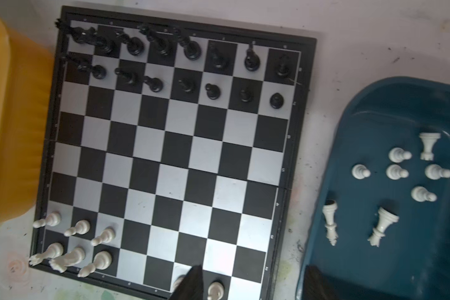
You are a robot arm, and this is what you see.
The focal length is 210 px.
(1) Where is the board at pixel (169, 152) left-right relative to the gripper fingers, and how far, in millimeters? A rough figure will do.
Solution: Left: 97 mm
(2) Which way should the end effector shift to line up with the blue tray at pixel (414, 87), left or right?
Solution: Right
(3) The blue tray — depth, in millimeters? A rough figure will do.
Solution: 187 mm
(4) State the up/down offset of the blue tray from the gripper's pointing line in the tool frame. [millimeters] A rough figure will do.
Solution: Up: 54 mm
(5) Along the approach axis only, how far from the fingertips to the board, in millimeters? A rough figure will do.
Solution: 168 mm
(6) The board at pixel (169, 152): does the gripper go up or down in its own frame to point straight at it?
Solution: Down
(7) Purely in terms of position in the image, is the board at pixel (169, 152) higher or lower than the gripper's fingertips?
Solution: Higher
